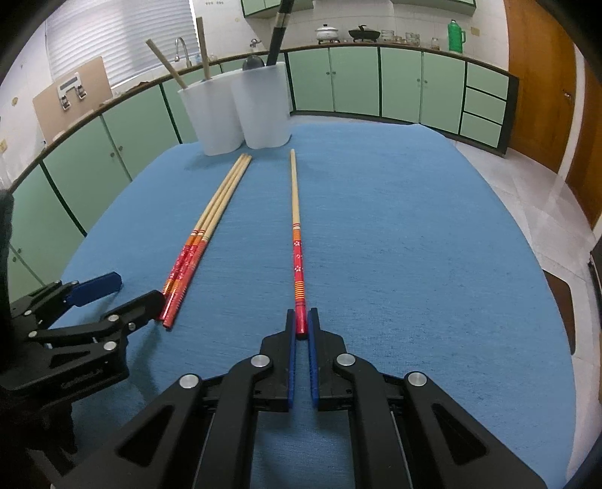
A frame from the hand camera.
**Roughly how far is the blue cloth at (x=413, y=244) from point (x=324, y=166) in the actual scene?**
Close to 139 mm.

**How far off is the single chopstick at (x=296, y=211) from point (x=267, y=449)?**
Straight line: 170 mm.

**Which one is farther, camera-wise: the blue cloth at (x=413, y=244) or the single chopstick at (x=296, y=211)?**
My answer is the single chopstick.

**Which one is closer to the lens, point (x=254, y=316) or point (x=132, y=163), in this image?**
point (x=254, y=316)

